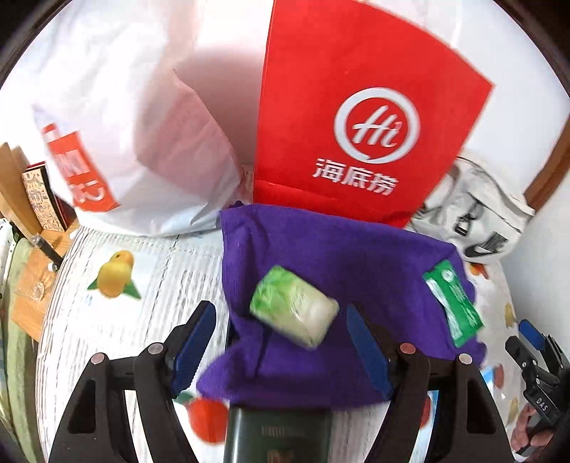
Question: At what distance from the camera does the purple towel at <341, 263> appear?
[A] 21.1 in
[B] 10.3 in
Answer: B

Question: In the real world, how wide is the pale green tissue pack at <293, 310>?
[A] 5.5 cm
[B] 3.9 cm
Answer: A

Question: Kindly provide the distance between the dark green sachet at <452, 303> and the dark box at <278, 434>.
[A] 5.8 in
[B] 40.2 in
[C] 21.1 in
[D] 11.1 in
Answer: D

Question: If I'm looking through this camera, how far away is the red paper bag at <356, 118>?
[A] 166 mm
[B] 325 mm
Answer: A

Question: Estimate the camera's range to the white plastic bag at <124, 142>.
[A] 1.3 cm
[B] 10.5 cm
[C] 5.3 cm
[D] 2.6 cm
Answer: B

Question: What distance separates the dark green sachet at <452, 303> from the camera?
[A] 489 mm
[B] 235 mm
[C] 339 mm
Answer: B

